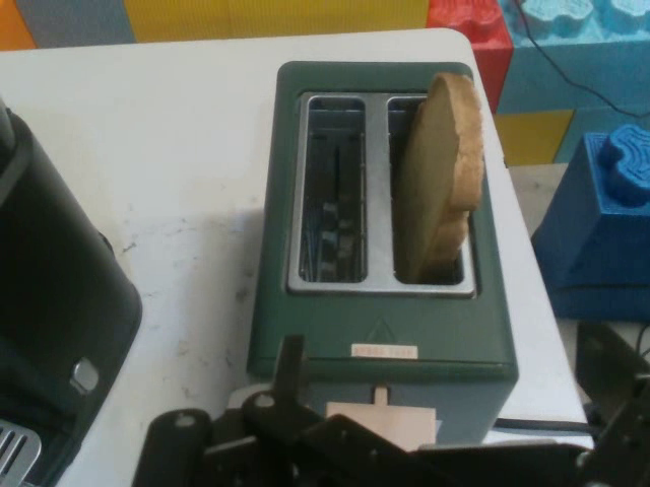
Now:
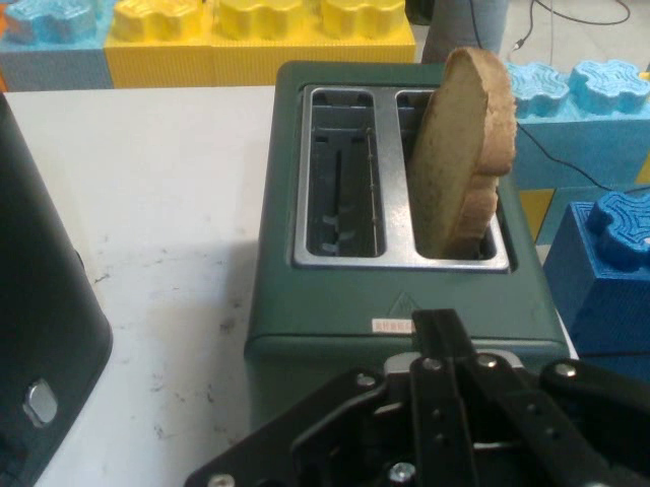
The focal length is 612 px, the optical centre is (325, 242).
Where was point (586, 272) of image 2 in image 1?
[593, 206]
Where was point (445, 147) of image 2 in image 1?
[428, 167]
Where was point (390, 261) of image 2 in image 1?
[371, 286]
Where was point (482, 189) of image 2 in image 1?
[454, 221]
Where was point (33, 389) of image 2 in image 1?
[77, 366]
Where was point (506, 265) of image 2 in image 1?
[472, 290]
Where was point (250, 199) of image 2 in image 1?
[261, 166]
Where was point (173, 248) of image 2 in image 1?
[191, 217]
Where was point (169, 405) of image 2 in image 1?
[192, 368]
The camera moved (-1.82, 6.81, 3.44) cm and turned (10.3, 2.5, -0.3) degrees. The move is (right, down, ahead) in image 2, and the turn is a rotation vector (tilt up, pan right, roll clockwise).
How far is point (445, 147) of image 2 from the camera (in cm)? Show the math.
Match in image 1: (428, 167)
Lens distortion: small
Corrected for the turn = (428, 167) rotated by (-10.3, -2.5, 0.3) degrees = (400, 278)
Disparity in y = 278 - 147 = 131 px
Pixels from centre = 278 - 242 = 36 px
Depth = (focal length · move down - pixels from centre · move ahead) / disparity = (612 · 6.81 - 36 · 3.44) / 131 = (4167.72 - 123.84) / 131 = 4043.88 / 131 = 30.9 cm
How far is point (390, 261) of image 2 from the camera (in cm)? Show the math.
Match in image 1: (371, 286)
Lens distortion: small
Corrected for the turn = (371, 286) rotated by (-10.3, -2.5, 0.3) degrees = (345, 399)
Disparity in y = 399 - 261 = 138 px
Pixels from centre = 399 - 242 = 157 px
Depth = (focal length · move down - pixels from centre · move ahead) / disparity = (612 · 6.81 - 157 · 3.44) / 138 = (4167.72 - 540.08) / 138 = 3627.64 / 138 = 26.3 cm
